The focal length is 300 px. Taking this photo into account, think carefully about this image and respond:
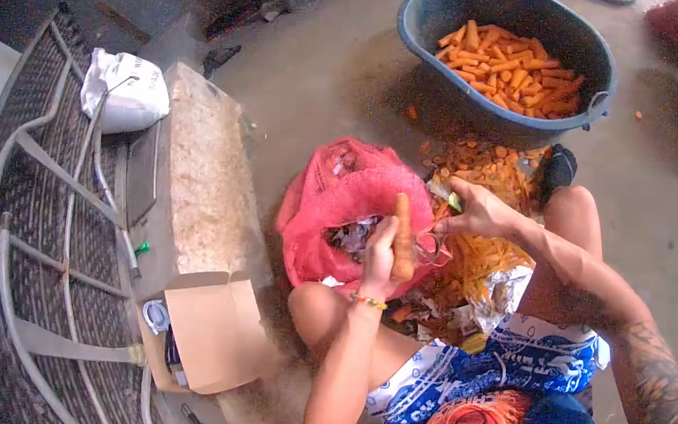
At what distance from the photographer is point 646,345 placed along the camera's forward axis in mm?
166

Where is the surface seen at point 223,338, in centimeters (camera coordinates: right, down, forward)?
(-33.3, 33.8, 72.3)

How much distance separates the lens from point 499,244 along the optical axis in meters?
0.699

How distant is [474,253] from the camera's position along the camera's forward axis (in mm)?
692

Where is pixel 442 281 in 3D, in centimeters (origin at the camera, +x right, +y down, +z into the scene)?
(28.3, 19.4, 77.2)

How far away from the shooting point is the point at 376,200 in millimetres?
742

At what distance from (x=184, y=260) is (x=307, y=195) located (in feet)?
1.325

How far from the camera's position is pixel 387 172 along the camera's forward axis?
2.425ft

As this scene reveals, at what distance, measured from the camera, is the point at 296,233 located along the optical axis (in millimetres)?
785

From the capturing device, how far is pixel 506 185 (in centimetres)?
79.7

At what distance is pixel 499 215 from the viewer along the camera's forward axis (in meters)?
0.393

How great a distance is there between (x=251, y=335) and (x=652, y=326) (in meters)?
0.873

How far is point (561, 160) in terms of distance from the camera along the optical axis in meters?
0.721

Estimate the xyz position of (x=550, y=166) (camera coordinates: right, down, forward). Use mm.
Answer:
(647, -152, 743)
